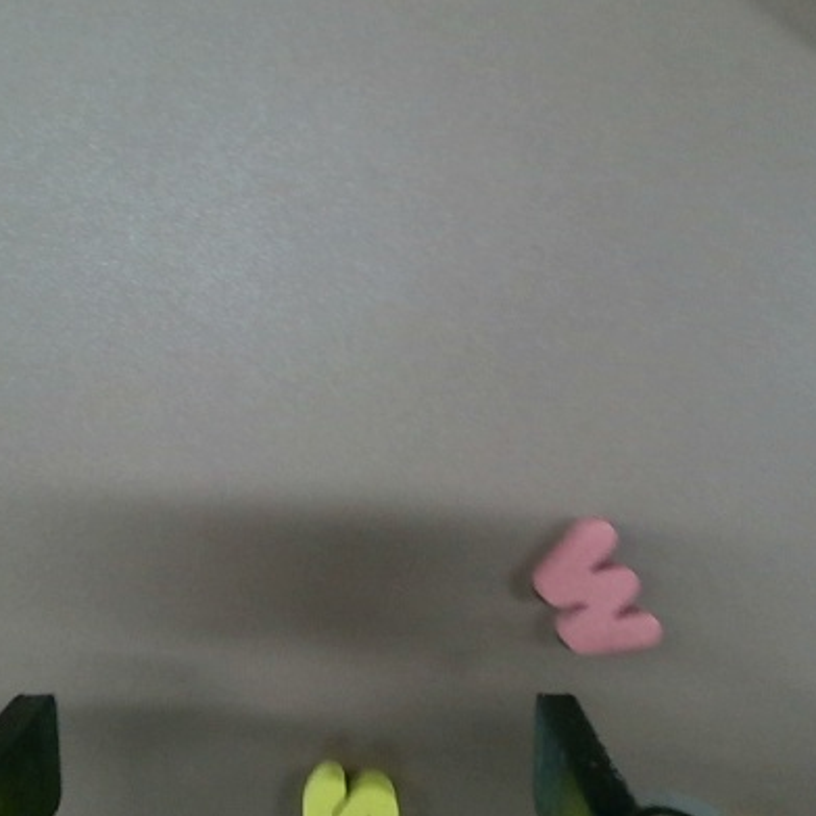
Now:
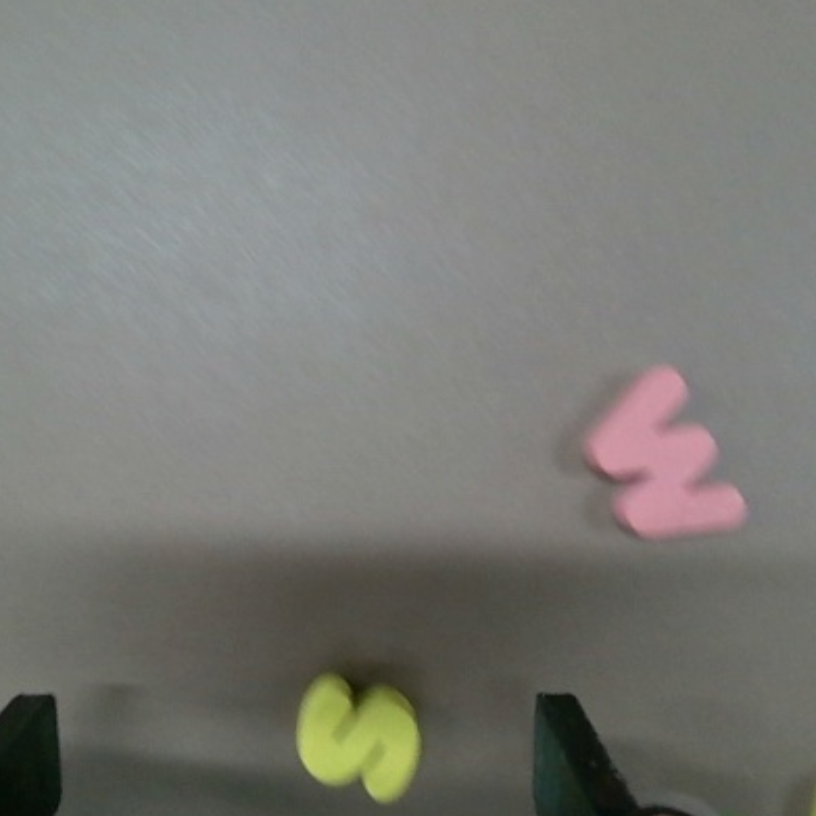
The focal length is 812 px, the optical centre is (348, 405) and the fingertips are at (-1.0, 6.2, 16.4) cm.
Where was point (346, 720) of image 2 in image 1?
[340, 800]
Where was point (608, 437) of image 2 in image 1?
[553, 574]
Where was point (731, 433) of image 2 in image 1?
[651, 573]
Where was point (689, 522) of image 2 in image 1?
[616, 643]
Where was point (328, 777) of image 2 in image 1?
out of view
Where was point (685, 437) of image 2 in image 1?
[615, 576]
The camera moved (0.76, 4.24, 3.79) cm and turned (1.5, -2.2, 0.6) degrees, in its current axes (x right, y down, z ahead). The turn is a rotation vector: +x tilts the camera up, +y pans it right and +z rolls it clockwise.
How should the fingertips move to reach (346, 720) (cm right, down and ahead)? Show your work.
In image 1: (340, 800)
Lens distortion: small
With the camera's turn undone = (340, 800) rotated by (-1.5, 2.2, -0.6) degrees = (376, 827)
Disparity in y = 827 − 720 = 107 px
Pixels from centre = 827 − 405 = 422 px
Depth = (focal length × move down − pixels from centre × move ahead) ÷ disparity = (812 × 4.24 − 422 × 3.79) ÷ 107 = (3442.88 − 1599.38) ÷ 107 = 1843.5 ÷ 107 = 17.2 cm
Right of the camera = (x − centre x) × depth ÷ focal length = (346 − 348) × 17.2 ÷ 812 = 0.0 cm
Down from the camera = (y − centre y) × depth ÷ focal length = (720 − 405) × 17.2 ÷ 812 = 6.7 cm
From the fingertips = (right, down, depth) − fingertips = (0.0, 6.7, 17.2) − (-1.0, 6.2, 16.4) = (1.0, 0.5, 0.8) cm
Is that point where the fingertips would close? maybe
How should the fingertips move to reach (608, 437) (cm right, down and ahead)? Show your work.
In image 1: (553, 574)
Lens distortion: small
With the camera's turn undone = (553, 574) rotated by (-1.5, 2.2, -0.6) degrees = (590, 596)
Disparity in y = 596 − 437 = 159 px
Pixels from centre = 596 − 405 = 191 px
Depth = (focal length × move down − pixels from centre × move ahead) ÷ disparity = (812 × 4.24 − 191 × 3.79) ÷ 159 = (3442.88 − 723.89) ÷ 159 = 2718.99 ÷ 159 = 17.1 cm
Right of the camera = (x − centre x) × depth ÷ focal length = (608 − 348) × 17.1 ÷ 812 = 5.5 cm
Down from the camera = (y − centre y) × depth ÷ focal length = (437 − 405) × 17.1 ÷ 812 = 0.7 cm
From the fingertips = (right, down, depth) − fingertips = (5.5, 0.7, 17.1) − (-1.0, 6.2, 16.4) = (6.5, -5.5, 0.7) cm
Is that point where the fingertips would close? no
